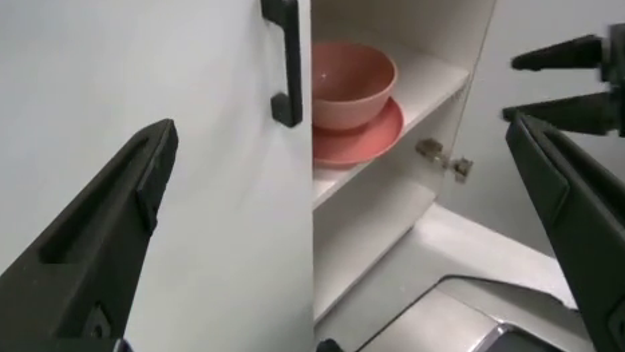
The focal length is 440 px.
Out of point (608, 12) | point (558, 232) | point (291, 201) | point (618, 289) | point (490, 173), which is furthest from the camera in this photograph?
point (490, 173)

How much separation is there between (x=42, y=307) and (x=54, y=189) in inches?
7.03

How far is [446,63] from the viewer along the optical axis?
0.692 meters

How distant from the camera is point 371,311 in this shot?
2.779ft

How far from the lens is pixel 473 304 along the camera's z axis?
1.970 ft

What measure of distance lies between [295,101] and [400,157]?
0.592 meters

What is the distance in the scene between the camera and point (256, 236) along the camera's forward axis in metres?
0.404

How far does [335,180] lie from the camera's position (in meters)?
0.521

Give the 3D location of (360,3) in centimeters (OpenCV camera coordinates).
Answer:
(8.3, -29.8, 74.5)

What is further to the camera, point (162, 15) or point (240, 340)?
point (240, 340)

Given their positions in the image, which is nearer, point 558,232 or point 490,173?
point 558,232

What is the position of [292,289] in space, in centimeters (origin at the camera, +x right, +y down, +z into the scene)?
(-2.4, 13.6, 53.0)

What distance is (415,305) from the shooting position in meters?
0.598

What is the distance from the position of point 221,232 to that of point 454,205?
2.014 ft

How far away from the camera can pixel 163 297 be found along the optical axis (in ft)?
1.129

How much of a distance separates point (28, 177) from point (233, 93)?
0.128 metres

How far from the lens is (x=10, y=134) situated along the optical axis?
0.195 meters

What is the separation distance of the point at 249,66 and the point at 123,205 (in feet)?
0.684

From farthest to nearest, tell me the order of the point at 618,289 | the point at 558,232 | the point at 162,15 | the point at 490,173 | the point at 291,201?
1. the point at 490,173
2. the point at 291,201
3. the point at 162,15
4. the point at 558,232
5. the point at 618,289

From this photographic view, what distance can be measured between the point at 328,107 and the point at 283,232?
15.7 cm

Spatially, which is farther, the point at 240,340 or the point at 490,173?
the point at 490,173

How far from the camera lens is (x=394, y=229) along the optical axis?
2.711 feet

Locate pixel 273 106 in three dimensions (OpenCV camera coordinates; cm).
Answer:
(-2.9, -5.2, 32.6)
